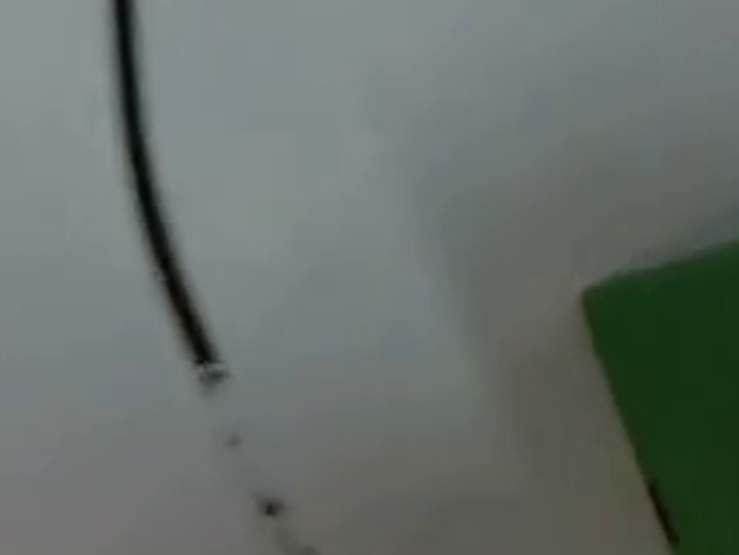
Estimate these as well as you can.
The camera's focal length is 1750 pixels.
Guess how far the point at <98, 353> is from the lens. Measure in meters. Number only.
0.149
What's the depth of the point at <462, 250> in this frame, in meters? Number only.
0.164
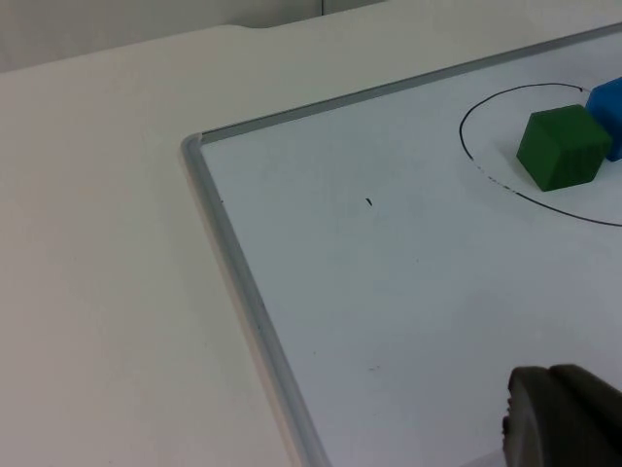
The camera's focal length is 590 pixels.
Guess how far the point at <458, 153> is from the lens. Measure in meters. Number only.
0.564
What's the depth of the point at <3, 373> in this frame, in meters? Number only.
0.422
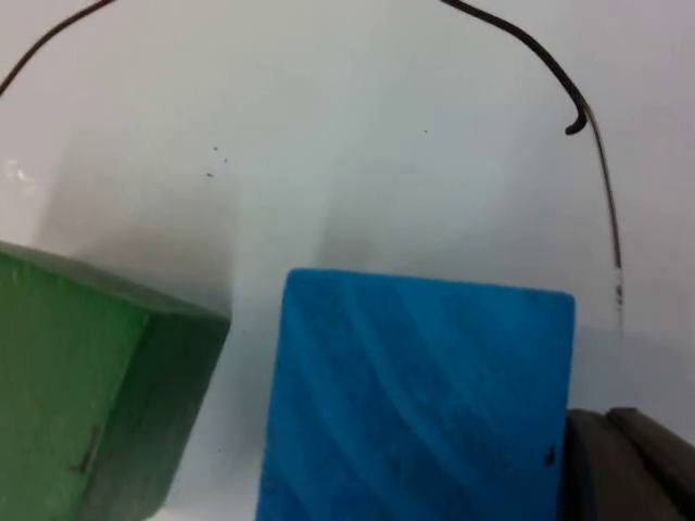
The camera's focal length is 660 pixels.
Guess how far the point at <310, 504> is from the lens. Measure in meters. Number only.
0.110
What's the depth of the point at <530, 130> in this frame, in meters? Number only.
0.167
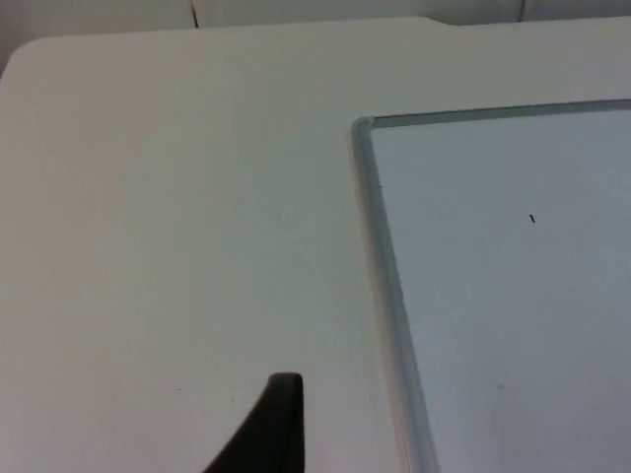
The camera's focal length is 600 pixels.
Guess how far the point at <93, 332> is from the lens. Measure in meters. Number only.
0.443
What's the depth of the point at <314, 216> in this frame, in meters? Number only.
0.519
